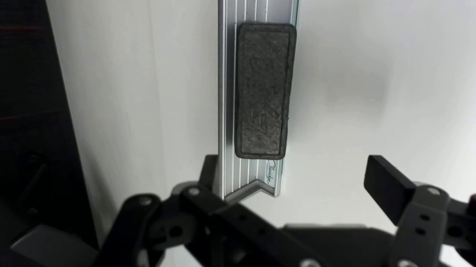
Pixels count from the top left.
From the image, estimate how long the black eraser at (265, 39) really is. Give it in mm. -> About 127 millimetres.
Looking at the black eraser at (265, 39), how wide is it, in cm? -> Roughly 5.1 centimetres.
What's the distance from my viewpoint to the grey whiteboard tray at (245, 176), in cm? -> Maybe 32.3 centimetres.
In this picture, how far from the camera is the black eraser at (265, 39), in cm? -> The depth is 23.9 centimetres.
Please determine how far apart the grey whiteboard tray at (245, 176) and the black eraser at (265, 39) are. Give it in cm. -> That's roughly 15.9 centimetres.
